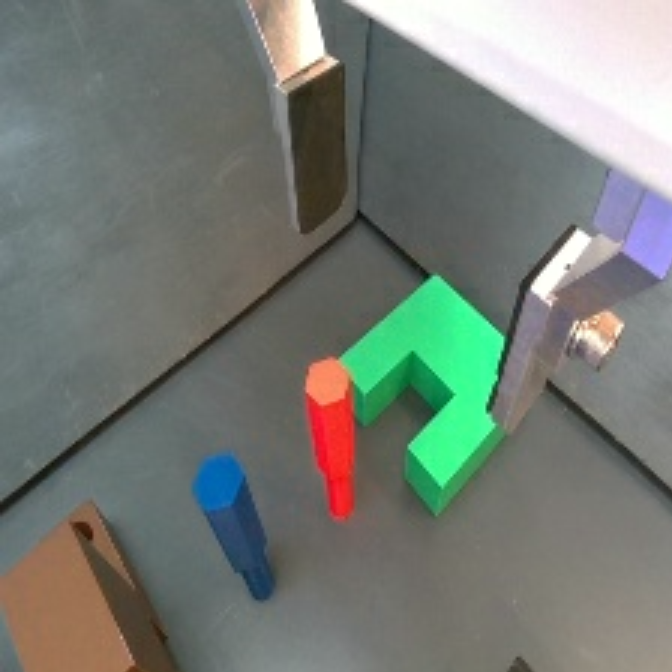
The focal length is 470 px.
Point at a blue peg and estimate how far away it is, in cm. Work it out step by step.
Position in the image: (235, 526)
Edge pixels: (214, 535), (260, 520)
Span in pixels = √((260 - 214)² + (535 - 520)²) = 48 px
Real span ≈ 2.2 cm
Distance from the camera = focal length · real span / span in pixels = 470 · 2.2 / 48 = 21.5 cm
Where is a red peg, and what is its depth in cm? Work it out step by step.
Position in the image: (331, 436)
Edge pixels: (310, 439), (355, 436)
Span in pixels = √((355 - 310)² + (439 - 436)²) = 45 px
Real span ≈ 2.4 cm
Distance from the camera = focal length · real span / span in pixels = 470 · 2.4 / 45 = 25.1 cm
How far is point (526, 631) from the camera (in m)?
0.27
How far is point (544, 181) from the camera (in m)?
0.35
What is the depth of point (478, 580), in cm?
28.6
